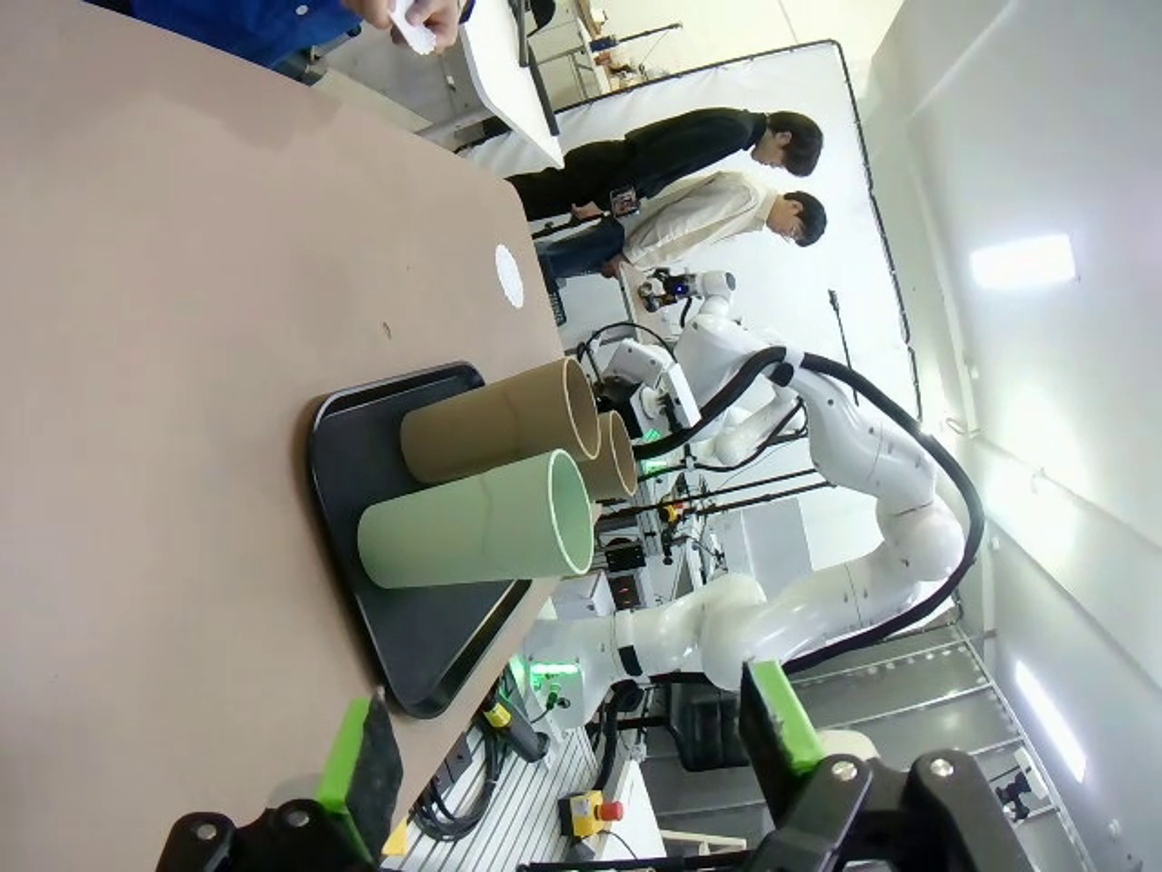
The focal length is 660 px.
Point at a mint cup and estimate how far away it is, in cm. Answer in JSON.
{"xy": [511, 522], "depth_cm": 40.5}
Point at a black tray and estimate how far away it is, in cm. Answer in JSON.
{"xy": [429, 634], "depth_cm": 52.8}
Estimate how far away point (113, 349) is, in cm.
27.8
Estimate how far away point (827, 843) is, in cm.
6.9
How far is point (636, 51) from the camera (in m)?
3.845
